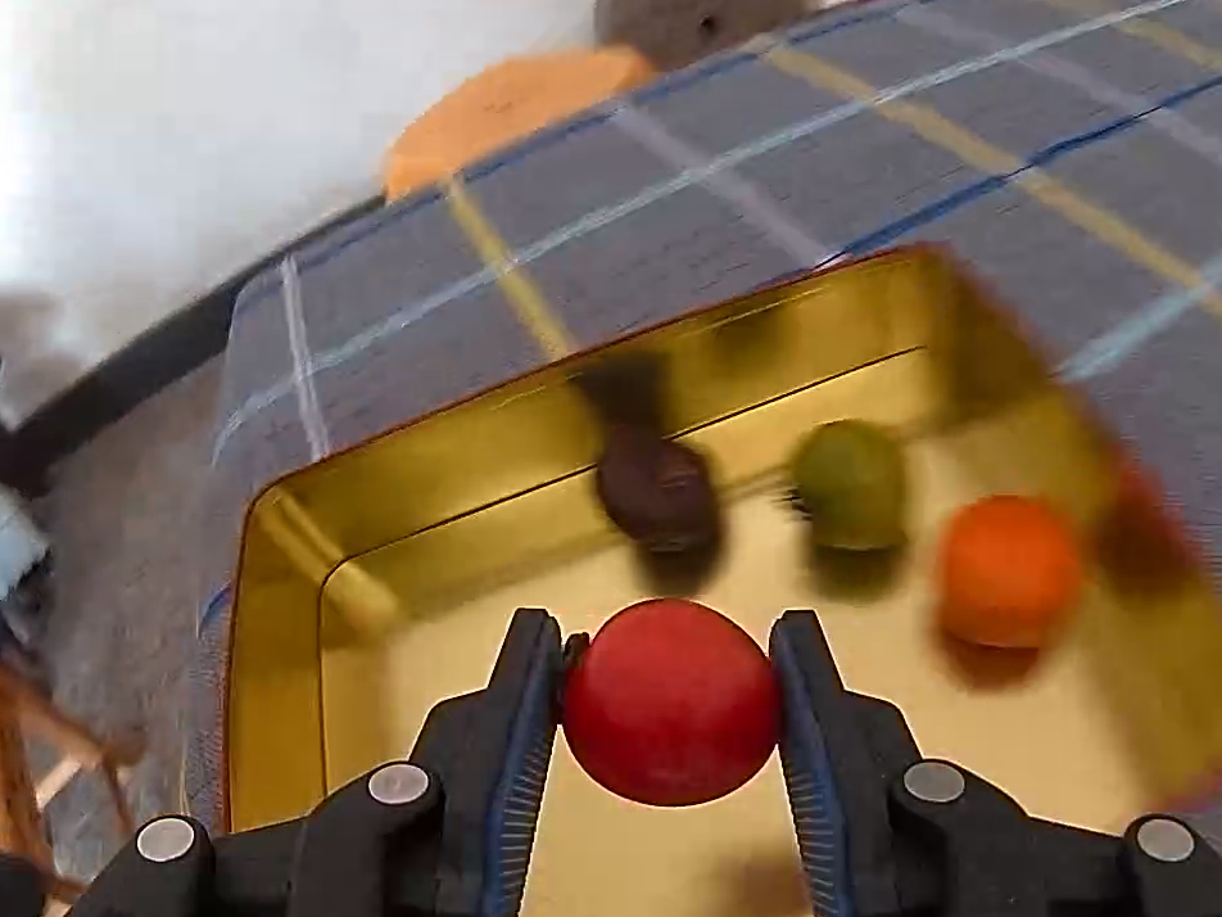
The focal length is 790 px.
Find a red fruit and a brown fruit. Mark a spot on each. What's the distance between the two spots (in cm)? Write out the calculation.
Red fruit: at (670, 701), depth ~ 10.0 cm
Brown fruit: at (656, 491), depth ~ 22.1 cm
Gap across the image ~ 1.9 cm
Depth gap = 22.1 - 10.0 = 12.1 cm
Straight-line distance = sqrt(gap across the image**2 + depth gap**2) = sqrt(1.9**2 + 12.1**2) = 12.2 cm
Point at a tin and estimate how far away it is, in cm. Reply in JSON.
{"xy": [284, 585], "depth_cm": 22.7}
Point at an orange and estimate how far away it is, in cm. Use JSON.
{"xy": [1009, 568], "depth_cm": 17.2}
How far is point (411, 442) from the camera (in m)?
0.235
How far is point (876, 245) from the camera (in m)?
0.309
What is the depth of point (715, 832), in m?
0.179
